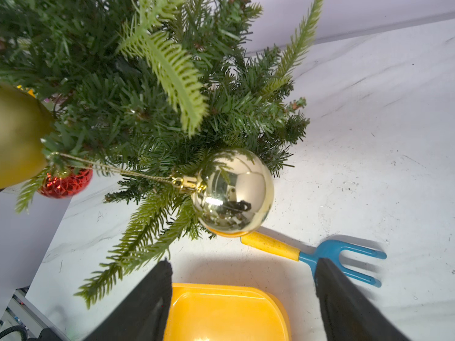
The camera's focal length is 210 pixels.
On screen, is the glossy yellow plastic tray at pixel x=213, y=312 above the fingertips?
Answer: no
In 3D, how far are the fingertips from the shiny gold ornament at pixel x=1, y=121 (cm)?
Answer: 14.2 cm
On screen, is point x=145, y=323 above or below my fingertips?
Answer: below
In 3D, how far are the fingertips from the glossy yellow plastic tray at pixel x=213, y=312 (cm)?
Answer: 33.1 cm
